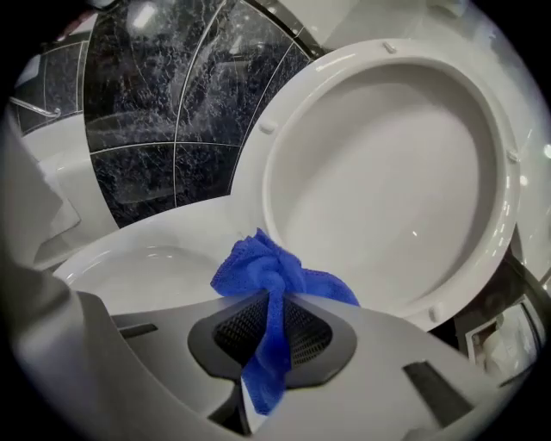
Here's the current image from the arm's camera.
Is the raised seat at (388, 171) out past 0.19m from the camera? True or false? False.
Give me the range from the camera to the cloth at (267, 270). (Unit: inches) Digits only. 4.4
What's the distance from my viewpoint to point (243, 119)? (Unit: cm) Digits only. 34.9
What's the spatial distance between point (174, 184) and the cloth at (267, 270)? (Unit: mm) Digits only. 453
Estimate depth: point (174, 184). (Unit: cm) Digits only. 36.2
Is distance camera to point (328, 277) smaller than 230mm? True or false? True.
